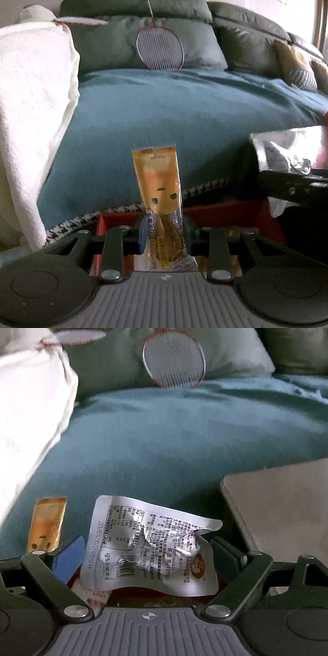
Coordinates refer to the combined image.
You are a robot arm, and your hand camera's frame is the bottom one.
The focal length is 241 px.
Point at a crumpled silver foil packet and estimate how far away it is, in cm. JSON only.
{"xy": [149, 540], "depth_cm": 13.2}
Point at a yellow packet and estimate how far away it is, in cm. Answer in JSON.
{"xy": [47, 522], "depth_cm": 22.4}
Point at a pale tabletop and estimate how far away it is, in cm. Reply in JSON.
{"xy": [309, 518], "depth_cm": 21.2}
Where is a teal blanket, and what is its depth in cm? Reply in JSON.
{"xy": [196, 435], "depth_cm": 37.9}
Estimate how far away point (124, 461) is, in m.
0.346
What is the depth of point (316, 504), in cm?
22.4
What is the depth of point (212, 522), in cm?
13.7
